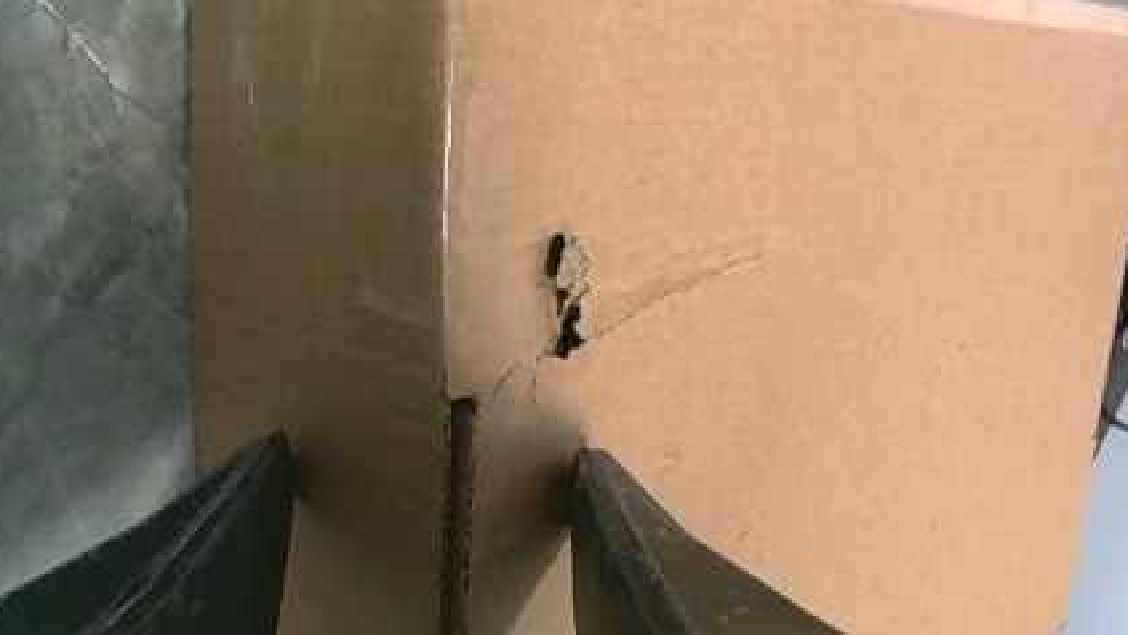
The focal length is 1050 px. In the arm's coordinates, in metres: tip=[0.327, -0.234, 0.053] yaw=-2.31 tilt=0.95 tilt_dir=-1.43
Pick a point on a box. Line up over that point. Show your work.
Box: pixel (729, 204)
Spot straight below the gripper: (427, 469)
Offset right in the picture: about 0.045 m
Offset up in the picture: about 0.037 m
Picture right, in the arm's axes = (cos(yaw), sin(yaw)) = (cos(-2.31), sin(-2.31)) = (-0.674, -0.739)
Picture up, in the arm's axes = (-sin(yaw), cos(yaw)) = (0.739, -0.674)
Move = offset right * picture right + offset up * picture up = 0.045 * (-0.674, -0.739) + 0.037 * (0.739, -0.674) = (-0.003, -0.058) m
Goal = tip + move = (0.327, -0.234) + (-0.003, -0.058) = (0.324, -0.292) m
Length of the move = sqrt((-0.003)^2 + (-0.058)^2) = 0.058 m
Lined up before moving (within 0.02 m)? 0.058 >= 0.02, so no
